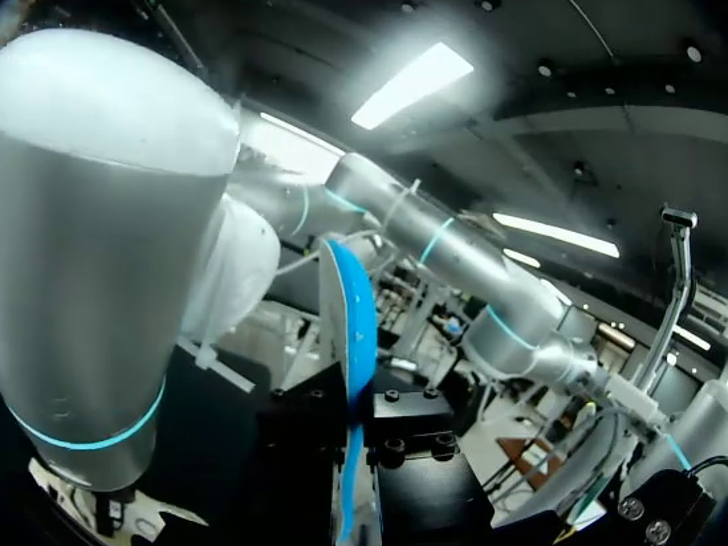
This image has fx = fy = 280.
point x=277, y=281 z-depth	1.55 metres
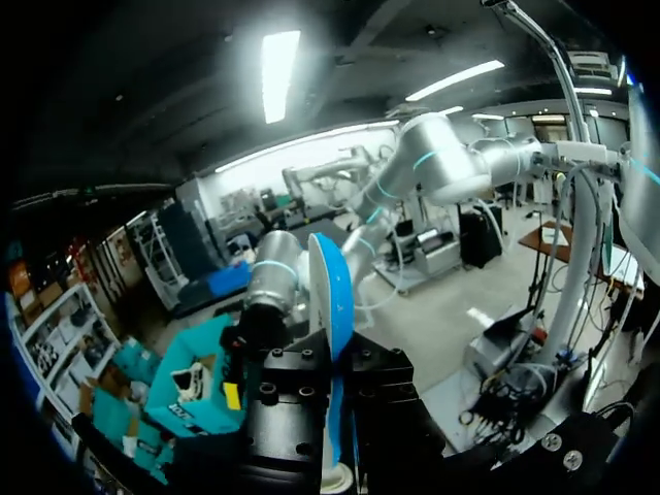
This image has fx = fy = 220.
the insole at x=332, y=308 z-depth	0.09 metres
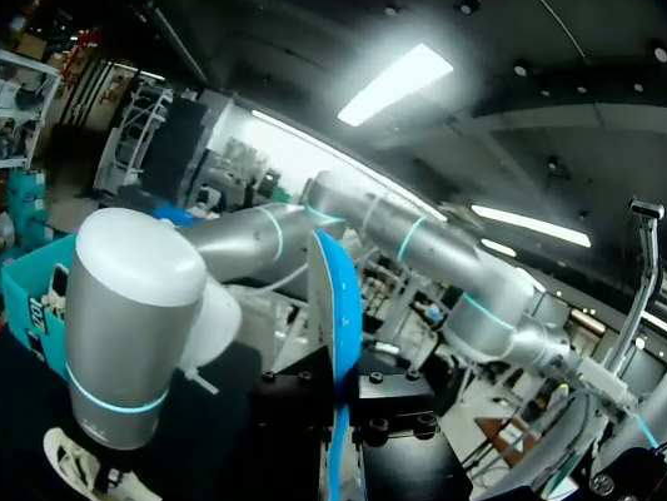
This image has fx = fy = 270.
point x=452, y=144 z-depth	3.76 metres
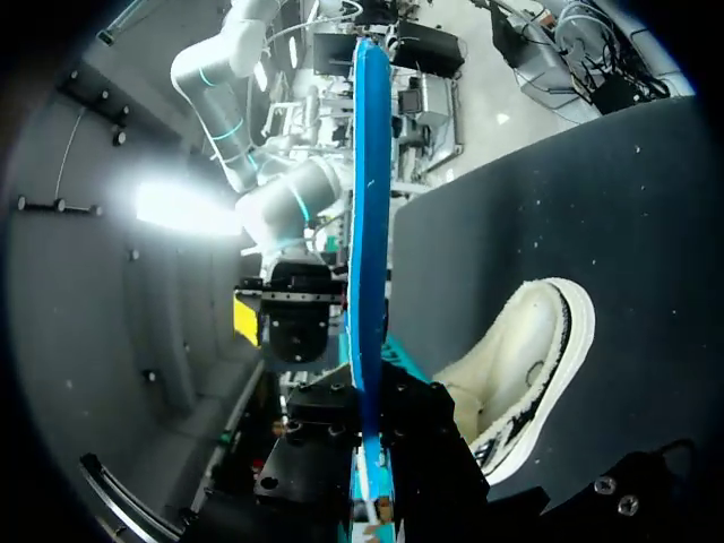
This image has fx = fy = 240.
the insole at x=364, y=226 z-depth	0.07 metres
